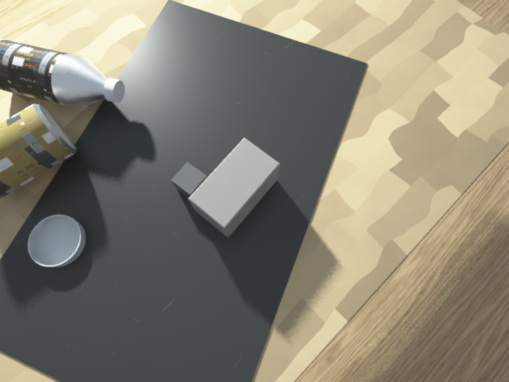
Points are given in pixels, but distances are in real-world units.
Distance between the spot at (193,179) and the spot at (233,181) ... 0.06 m
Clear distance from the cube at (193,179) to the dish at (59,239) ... 0.13 m
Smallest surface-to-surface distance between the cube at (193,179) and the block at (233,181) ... 0.01 m
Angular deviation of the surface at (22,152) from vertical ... 45 degrees
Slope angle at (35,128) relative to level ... 22 degrees
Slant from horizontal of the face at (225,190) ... 0 degrees
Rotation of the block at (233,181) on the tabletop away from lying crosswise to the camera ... 51 degrees
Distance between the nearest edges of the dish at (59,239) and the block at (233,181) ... 0.14 m
